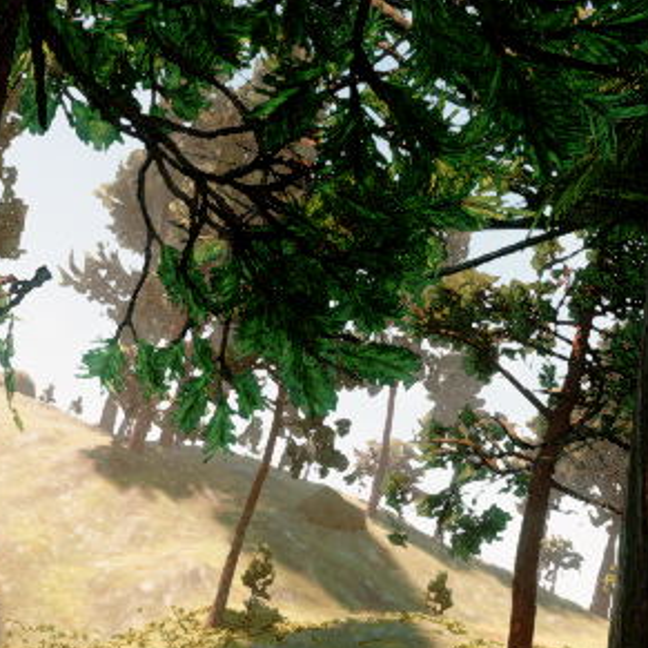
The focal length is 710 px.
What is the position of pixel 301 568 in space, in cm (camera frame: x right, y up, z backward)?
(-180, -1708, -4905)

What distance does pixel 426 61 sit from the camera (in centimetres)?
192

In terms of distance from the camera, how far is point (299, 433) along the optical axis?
77.2 m

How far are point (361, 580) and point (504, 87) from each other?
5250 cm

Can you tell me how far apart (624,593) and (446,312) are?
15.3 m

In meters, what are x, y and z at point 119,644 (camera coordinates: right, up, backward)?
(-9.43, -14.80, -30.68)

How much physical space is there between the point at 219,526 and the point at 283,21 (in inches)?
1687

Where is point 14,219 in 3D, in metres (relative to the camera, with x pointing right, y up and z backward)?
(-19.89, 6.73, -43.21)

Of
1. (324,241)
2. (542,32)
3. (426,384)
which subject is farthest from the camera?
(426,384)

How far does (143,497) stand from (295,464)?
18816mm

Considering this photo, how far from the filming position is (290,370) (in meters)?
2.70

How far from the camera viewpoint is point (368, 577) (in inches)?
2051

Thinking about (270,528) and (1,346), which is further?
(270,528)

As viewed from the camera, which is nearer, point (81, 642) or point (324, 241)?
point (324, 241)

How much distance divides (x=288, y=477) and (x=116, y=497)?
3103 cm

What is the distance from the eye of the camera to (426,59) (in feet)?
6.29

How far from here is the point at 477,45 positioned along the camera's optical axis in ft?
6.08

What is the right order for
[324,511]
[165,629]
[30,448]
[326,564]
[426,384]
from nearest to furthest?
[165,629]
[326,564]
[30,448]
[324,511]
[426,384]

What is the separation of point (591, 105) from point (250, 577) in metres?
38.1

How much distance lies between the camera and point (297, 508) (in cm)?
5987

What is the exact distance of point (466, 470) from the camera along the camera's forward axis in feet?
56.5

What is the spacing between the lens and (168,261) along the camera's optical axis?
2.27 meters

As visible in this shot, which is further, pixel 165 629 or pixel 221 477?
pixel 221 477
